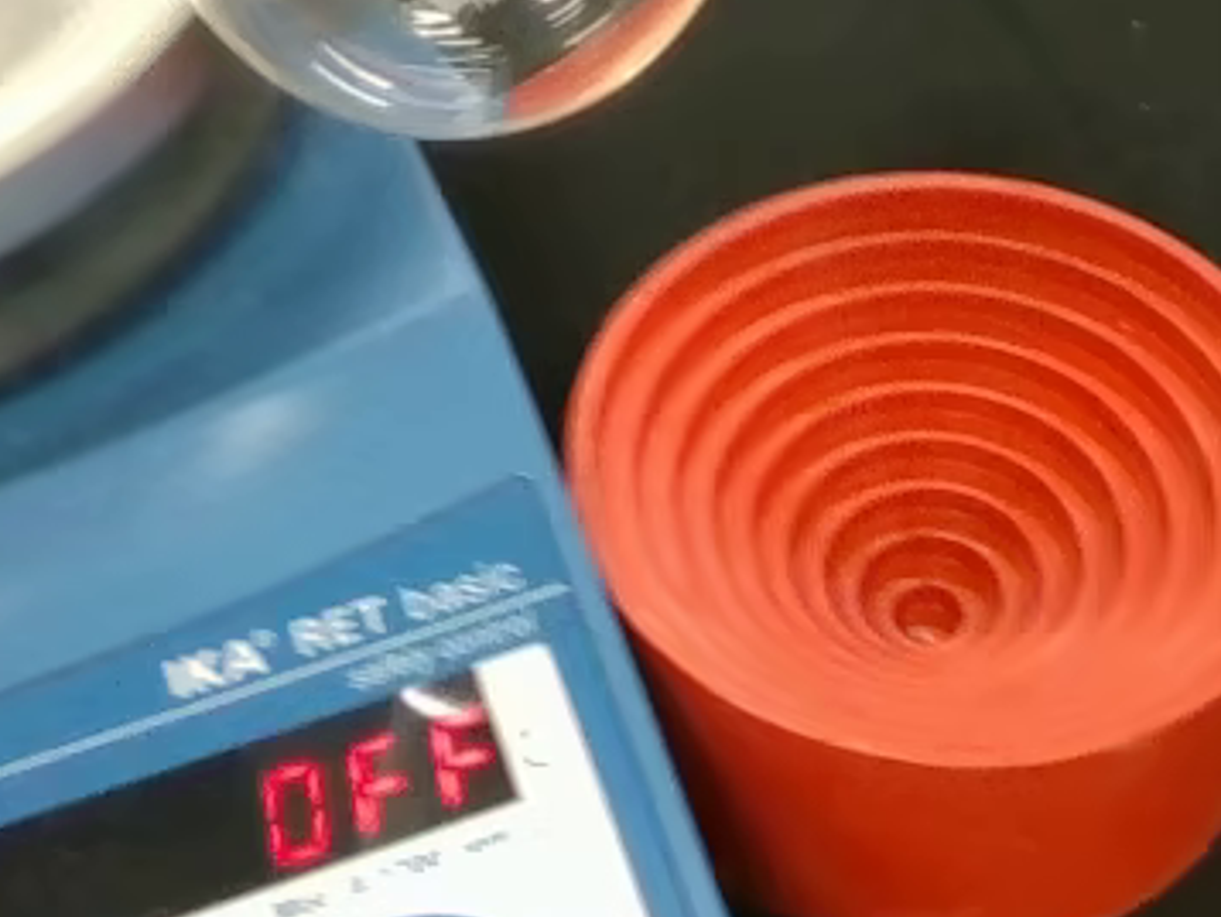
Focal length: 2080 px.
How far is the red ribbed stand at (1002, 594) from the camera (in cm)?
27.2
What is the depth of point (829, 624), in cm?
27.1
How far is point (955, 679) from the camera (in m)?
0.26
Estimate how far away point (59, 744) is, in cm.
23.7
